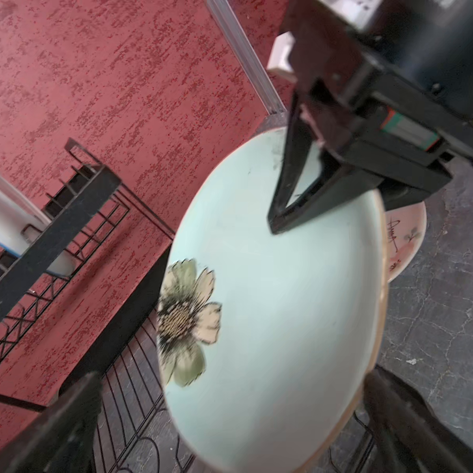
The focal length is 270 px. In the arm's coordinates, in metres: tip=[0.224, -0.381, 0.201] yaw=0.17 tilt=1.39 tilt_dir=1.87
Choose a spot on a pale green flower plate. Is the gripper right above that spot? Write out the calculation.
Pale green flower plate: at (270, 309)
Where the gripper would land: below the picture
Gap right in the picture ~ -0.002 m
Gap up in the picture ~ 0.059 m
Picture right, in the arm's axes = (cos(yaw), sin(yaw)) = (cos(0.17), sin(0.17)) = (0.986, 0.169)
Picture up, in the arm's axes = (-sin(yaw), cos(yaw)) = (-0.169, 0.986)
Move = gap right * picture right + gap up * picture up = -0.002 * (0.986, 0.169) + 0.059 * (-0.169, 0.986) = (-0.012, 0.058) m
Target = tip + move = (0.224, -0.381) + (-0.012, 0.058) = (0.212, -0.323) m
Distance to move = sqrt((-0.012)**2 + 0.058**2) = 0.059 m
Lined up (within 0.02 m)? 0.059 >= 0.02, so no
